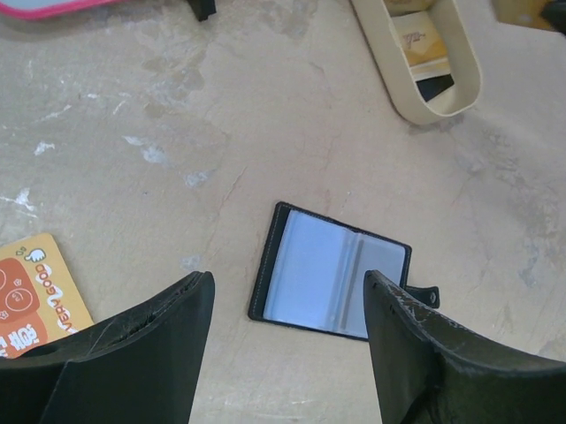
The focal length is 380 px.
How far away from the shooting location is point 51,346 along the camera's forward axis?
79mm

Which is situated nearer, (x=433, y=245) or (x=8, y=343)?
(x=8, y=343)

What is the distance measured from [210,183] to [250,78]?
0.103 meters

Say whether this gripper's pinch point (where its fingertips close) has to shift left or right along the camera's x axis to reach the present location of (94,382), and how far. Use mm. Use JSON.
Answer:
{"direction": "left", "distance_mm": 34}

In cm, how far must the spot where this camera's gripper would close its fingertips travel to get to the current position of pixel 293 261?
18.6

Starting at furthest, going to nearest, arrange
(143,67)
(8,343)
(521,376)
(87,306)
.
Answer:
(143,67)
(87,306)
(8,343)
(521,376)

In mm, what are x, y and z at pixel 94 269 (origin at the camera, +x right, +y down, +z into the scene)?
(-136, 42, 283)

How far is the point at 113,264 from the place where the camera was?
28.7cm

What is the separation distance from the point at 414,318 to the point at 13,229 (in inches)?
10.91

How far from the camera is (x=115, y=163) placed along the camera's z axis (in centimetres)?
29.4

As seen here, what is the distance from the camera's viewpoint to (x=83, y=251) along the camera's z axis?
28.1 cm

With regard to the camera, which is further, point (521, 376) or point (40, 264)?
point (40, 264)

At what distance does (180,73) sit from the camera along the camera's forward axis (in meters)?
0.318

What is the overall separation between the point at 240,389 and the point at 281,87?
0.267 m

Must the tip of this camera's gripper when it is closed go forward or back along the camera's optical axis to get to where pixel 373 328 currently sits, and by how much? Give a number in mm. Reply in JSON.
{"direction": "back", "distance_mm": 24}

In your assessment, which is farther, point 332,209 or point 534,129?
point 534,129

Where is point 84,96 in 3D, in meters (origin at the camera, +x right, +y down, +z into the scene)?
(-0.146, -0.085, 0.289)

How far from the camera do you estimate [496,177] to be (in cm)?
45.5

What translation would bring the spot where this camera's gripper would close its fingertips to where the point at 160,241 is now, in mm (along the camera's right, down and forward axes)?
(-96, -3, 153)

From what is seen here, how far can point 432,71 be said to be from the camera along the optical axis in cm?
40.3

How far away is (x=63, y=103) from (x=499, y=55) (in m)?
0.497

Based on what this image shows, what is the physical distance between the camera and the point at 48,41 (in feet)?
0.931

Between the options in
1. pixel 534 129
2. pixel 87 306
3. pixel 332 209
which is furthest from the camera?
pixel 534 129

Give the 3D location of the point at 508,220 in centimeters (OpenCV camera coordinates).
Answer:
(28.3, 1.0, 45.7)

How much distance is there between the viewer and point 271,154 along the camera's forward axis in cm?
34.2

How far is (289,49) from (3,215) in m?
0.265

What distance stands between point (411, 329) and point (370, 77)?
355 mm
